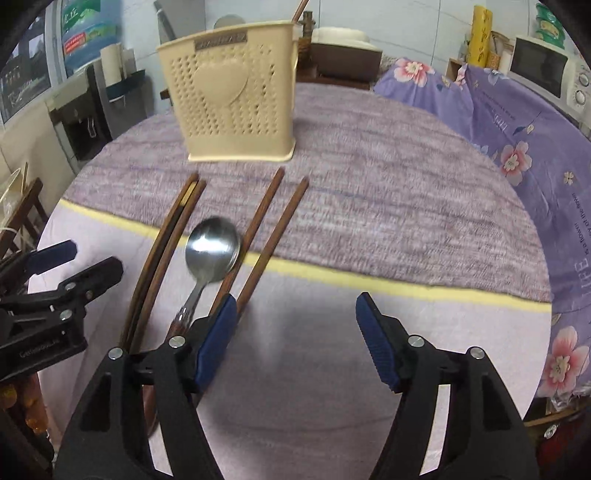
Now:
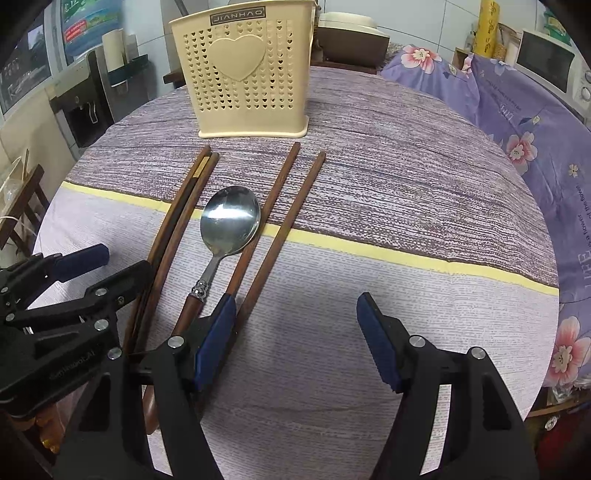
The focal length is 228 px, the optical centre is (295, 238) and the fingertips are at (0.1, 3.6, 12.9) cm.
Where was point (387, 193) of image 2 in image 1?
[369, 218]
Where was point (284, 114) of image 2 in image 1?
[270, 139]
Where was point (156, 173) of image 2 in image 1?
[147, 198]
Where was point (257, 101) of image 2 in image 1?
[243, 126]
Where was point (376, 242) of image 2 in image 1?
[354, 270]
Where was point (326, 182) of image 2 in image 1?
[307, 209]
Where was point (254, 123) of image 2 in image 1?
[240, 148]
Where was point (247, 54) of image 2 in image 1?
[231, 80]
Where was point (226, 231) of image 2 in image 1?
[208, 261]
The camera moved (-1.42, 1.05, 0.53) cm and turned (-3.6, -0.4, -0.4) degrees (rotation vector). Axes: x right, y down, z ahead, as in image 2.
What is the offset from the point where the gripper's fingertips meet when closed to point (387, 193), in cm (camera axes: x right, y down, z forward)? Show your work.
Same point in image 1: (369, 218)
Lens distortion: too large to triangulate
Depth by eye: about 18.6 cm
Right of the camera: about 8.0 cm
Down from the camera: about -4.0 cm
Offset = (right, down, depth) - fingertips = (8.0, -4.0, 18.6) - (0.1, 3.6, 12.9) = (7.9, -7.6, 5.7) cm
Is that point where the fingertips would close? no
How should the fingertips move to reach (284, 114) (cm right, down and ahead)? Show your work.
Same point in image 1: (270, 139)
Lens distortion: too large to triangulate
Depth by eye: about 21.6 cm
Right of the camera: about -1.2 cm
Down from the camera: about -13.1 cm
Offset = (right, down, depth) - fingertips = (-1.2, -13.1, 21.6) - (0.1, 3.6, 12.9) = (-1.3, -16.7, 8.7) cm
Is that point where the fingertips would close? no
